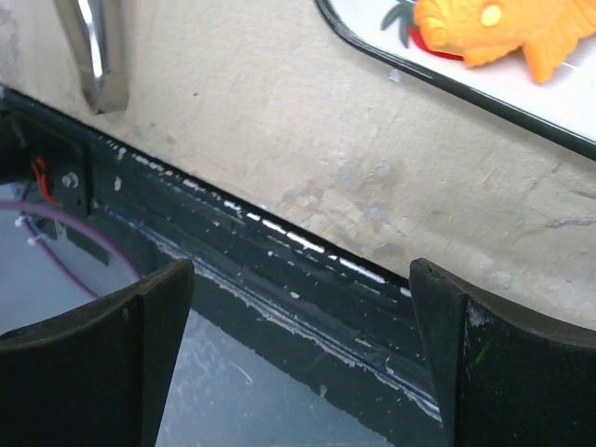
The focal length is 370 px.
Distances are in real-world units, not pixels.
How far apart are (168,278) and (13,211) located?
407 mm

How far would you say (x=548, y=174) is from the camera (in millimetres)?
151

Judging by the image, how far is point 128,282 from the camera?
343 mm

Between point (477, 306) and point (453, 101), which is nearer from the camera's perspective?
point (477, 306)

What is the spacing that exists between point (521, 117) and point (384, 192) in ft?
0.238

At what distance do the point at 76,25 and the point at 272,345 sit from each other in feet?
0.826

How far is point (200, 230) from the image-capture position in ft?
0.886

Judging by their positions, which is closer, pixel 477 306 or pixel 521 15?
pixel 477 306

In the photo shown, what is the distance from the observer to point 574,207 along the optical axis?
5.93 inches

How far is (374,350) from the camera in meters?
0.225

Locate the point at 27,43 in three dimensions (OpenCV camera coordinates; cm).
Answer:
(-23.2, -15.5, 30.4)

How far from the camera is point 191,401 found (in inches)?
14.29

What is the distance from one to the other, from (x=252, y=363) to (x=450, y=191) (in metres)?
0.202

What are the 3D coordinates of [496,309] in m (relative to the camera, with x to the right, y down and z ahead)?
(0.048, 0.020, 0.091)

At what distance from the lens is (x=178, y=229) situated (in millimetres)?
282

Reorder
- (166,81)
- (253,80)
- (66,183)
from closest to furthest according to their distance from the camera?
(253,80), (166,81), (66,183)

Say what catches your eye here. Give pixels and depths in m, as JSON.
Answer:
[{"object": "black rail", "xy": [307, 289], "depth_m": 0.236}, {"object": "orange fish toy", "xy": [494, 32], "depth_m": 0.126}]

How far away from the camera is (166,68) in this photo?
0.237m
